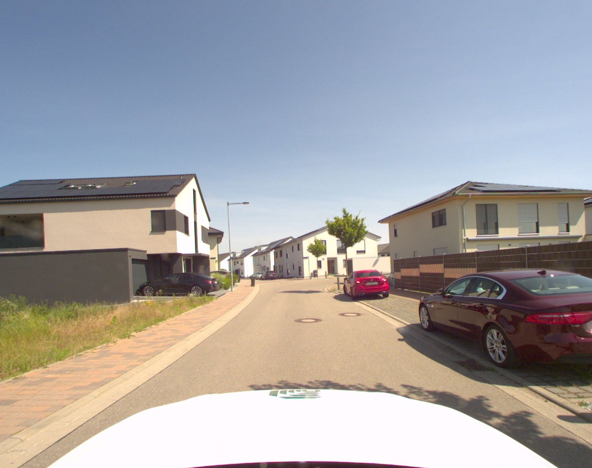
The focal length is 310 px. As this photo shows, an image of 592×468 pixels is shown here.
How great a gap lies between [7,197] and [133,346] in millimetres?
21247

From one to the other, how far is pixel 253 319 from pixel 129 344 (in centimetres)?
401

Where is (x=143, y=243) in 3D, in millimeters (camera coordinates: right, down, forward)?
(-9819, 665, 20204)

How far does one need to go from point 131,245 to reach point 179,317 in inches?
479

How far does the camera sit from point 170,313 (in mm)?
10240

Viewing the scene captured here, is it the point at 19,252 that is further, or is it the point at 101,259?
the point at 19,252

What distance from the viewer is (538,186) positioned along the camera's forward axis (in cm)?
2376

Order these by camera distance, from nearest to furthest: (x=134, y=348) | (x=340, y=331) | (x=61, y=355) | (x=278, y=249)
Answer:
(x=61, y=355) < (x=134, y=348) < (x=340, y=331) < (x=278, y=249)

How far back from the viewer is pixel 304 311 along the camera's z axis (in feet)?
37.0

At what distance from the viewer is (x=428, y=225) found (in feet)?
81.4

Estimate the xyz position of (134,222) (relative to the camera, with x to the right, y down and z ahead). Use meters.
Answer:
(-10.45, -0.69, 20.37)

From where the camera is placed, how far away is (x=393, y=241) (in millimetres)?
30308

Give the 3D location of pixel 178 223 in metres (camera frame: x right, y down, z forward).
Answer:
(-7.80, -0.64, 20.98)

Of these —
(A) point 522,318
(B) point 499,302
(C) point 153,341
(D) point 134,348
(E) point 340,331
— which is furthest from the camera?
(E) point 340,331

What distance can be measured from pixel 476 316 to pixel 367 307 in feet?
23.8

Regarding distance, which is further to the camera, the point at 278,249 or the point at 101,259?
the point at 278,249

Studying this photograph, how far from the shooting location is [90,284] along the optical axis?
1739 centimetres

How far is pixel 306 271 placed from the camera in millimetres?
47607

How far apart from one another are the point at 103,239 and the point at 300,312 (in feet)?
51.0

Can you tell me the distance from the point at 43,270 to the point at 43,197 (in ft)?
18.9

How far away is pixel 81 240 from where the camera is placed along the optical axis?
65.7ft

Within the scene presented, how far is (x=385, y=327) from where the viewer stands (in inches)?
318

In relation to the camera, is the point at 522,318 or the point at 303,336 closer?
the point at 522,318
